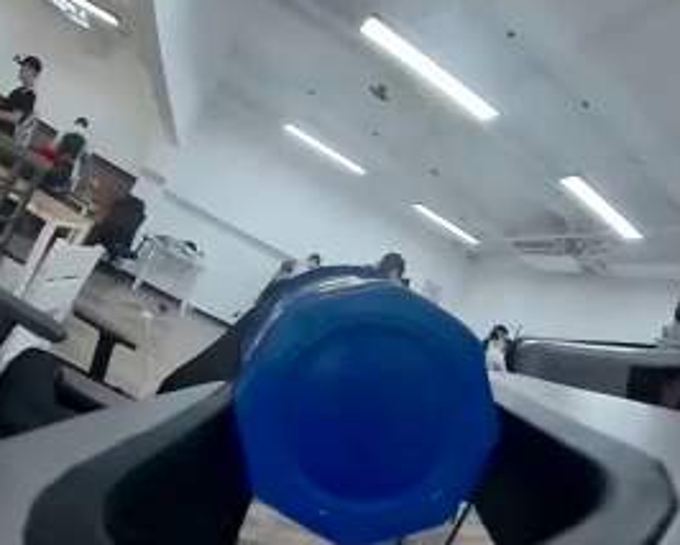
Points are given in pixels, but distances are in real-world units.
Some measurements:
As the crow flies, the spot at <599, 193> to the spot at <538, 236> is 2.07 m.
For the spot at <249, 42> versus the spot at <538, 236>, closer to the camera is the spot at <249, 42>.
The spot at <599, 193> is at a depth of 3.12 m.
Along the camera's viewing axis, the spot at <177, 142> is 4.70 m out.
